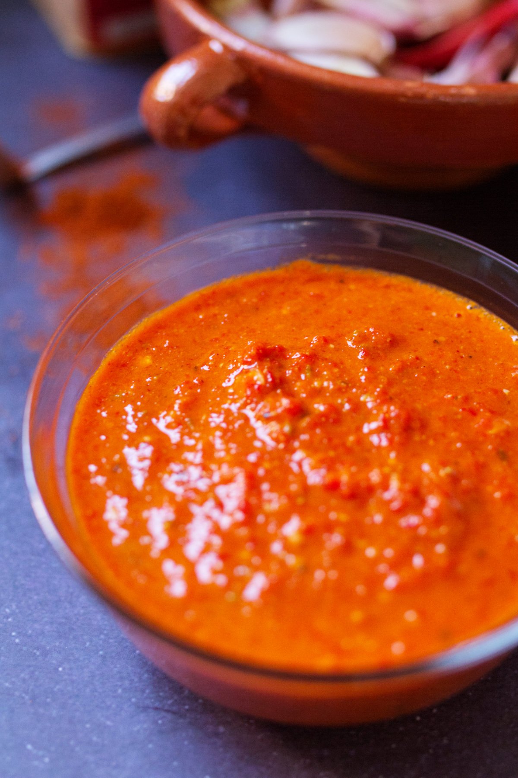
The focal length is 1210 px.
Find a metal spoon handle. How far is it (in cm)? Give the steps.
Pixel: (82, 147)
Edges: (21, 172), (141, 122)
Span in pixels = √((141 − 21)² + (172 − 122)²) = 130 px
True span ≈ 3.9 cm
Distance = focal length × true span ÷ span in pixels = 1210 × 3.9 ÷ 130 = 36.3 cm
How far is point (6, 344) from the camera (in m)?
0.320
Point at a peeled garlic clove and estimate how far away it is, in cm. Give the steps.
Pixel: (330, 36)
Edges: (270, 28), (394, 43)
Span in pixels = √((394 − 270)² + (43 − 28)²) = 125 px
True span ≈ 3.3 cm
Distance = focal length × true span ÷ span in pixels = 1210 × 3.3 ÷ 125 = 31.9 cm
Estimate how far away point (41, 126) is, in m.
0.382
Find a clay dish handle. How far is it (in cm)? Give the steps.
Pixel: (192, 97)
Edges: (159, 142), (228, 49)
Span in pixels = √((228 − 159)² + (142 − 49)²) = 116 px
True span ≈ 2.9 cm
Distance = focal length × true span ÷ span in pixels = 1210 × 2.9 ÷ 116 = 30.2 cm
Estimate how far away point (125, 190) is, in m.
0.356
